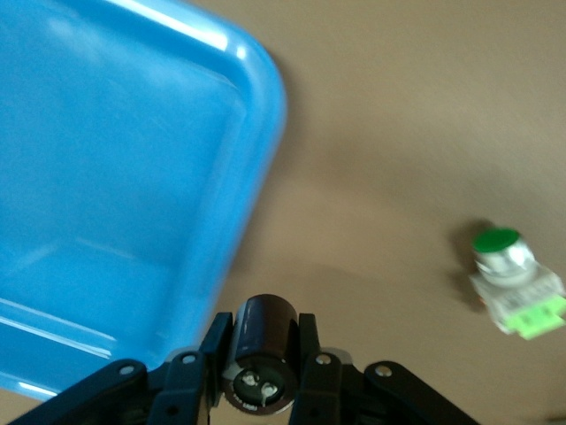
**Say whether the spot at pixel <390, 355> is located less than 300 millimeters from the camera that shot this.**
yep

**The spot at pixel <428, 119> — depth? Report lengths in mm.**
Somewhere near 192 millimeters.

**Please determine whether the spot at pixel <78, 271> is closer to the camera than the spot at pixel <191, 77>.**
nope

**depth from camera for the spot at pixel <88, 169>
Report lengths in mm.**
It's about 207 millimeters away.

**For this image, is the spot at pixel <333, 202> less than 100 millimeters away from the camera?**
nope

